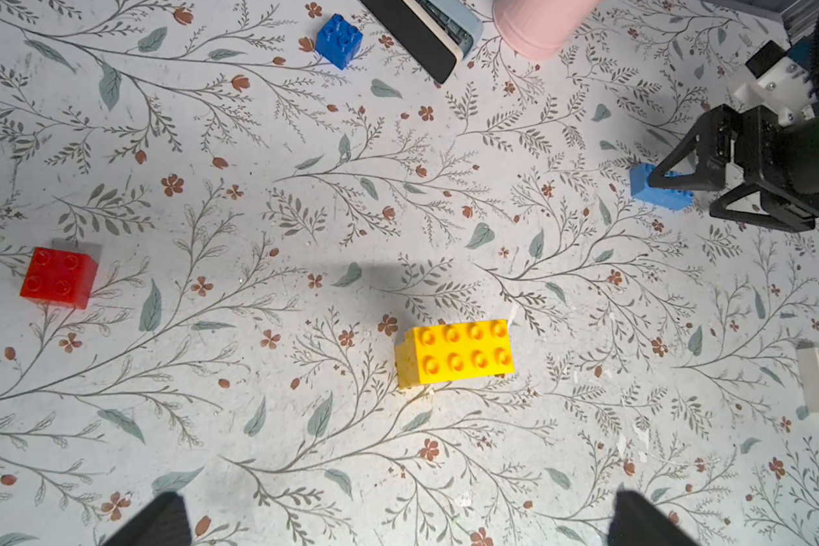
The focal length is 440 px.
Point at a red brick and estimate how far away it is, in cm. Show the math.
Position in the image: (61, 278)
Opposite edges: (55, 304), (64, 250)
Size in pixels = sqrt((64 - 55)^2 + (304 - 250)^2) = 55 px
Physical size ≈ 3.3 cm
Depth = focal length * physical size / size in pixels = 440 * 3.3 / 55 = 26.4 cm
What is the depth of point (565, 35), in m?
0.471
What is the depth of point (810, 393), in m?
0.466
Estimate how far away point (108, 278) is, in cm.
31.1
